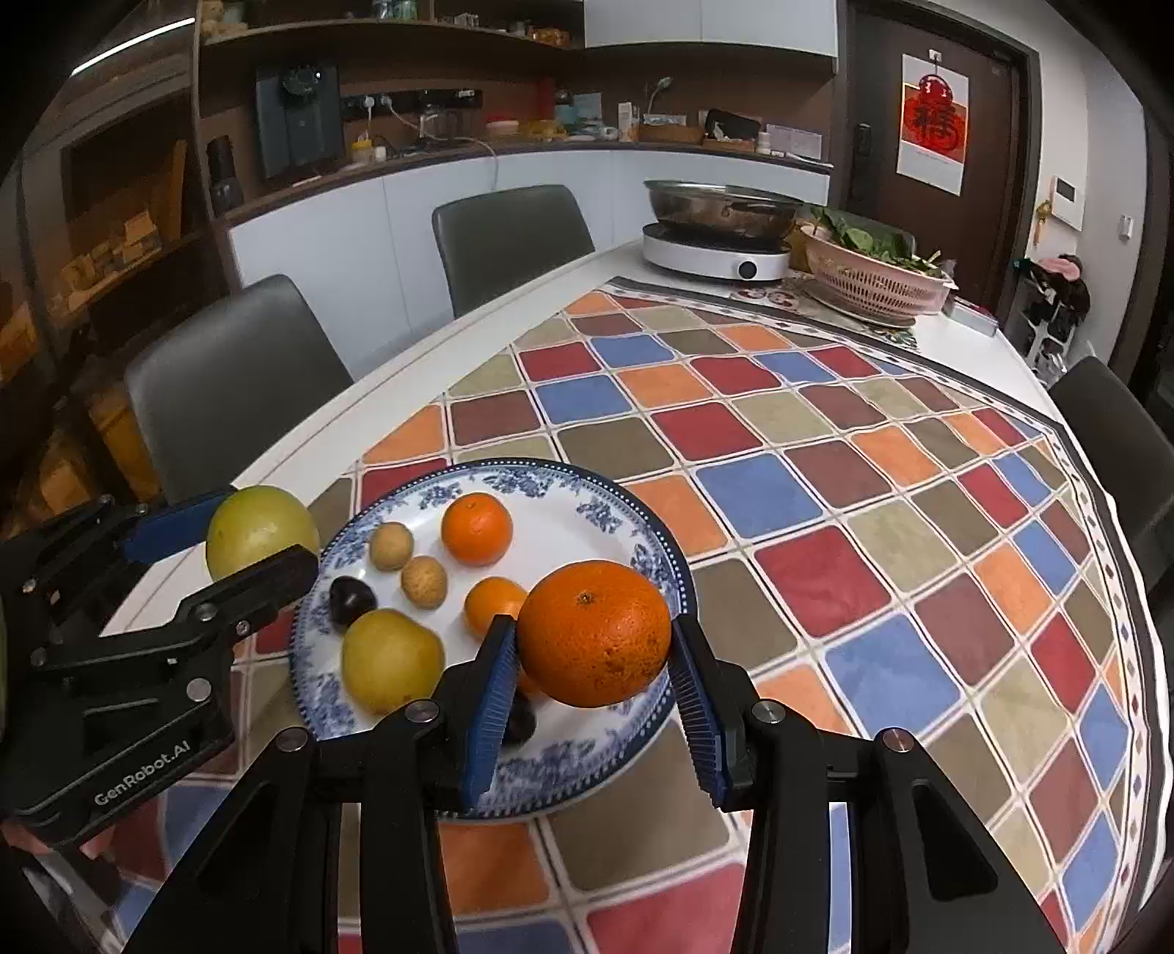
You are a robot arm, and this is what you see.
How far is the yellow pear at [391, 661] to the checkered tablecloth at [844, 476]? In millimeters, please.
Straight line: 312 millimeters.
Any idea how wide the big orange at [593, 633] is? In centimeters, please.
I'd say 3.7 centimeters.
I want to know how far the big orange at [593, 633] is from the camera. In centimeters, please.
Estimated at 9.8 centimeters.
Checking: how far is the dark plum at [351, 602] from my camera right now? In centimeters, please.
It's 20.6 centimeters away.
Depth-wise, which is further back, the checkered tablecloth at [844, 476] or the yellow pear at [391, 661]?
It's the checkered tablecloth.
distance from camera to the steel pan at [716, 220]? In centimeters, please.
Close to 53.2 centimeters.
